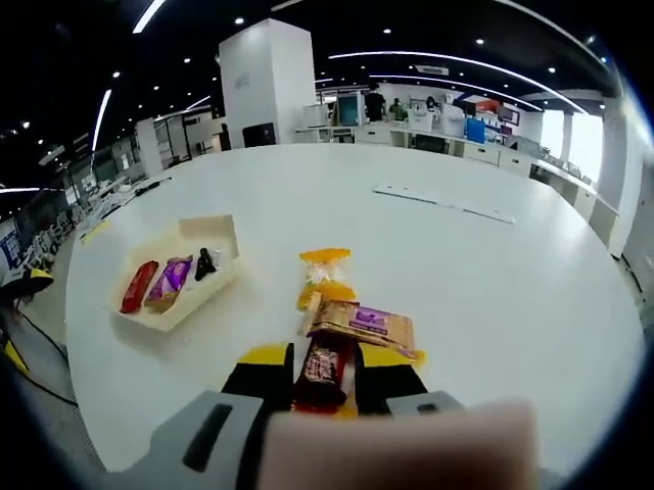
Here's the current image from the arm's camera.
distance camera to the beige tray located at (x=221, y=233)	11.1 inches
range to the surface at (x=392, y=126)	81.9 inches
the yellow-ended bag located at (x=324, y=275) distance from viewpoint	7.7 inches
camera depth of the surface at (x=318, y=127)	89.3 inches
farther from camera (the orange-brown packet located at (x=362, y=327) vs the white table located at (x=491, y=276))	the white table
